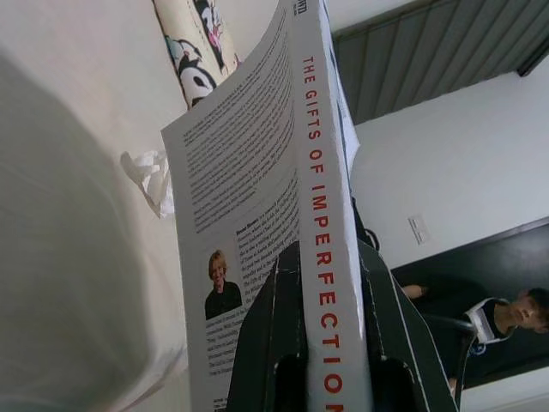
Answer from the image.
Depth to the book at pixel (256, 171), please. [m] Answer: 0.163 m
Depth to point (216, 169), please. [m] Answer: 0.186 m
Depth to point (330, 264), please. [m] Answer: 0.071 m
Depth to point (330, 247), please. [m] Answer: 0.073 m
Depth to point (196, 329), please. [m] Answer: 0.161 m
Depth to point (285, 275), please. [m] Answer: 0.081 m
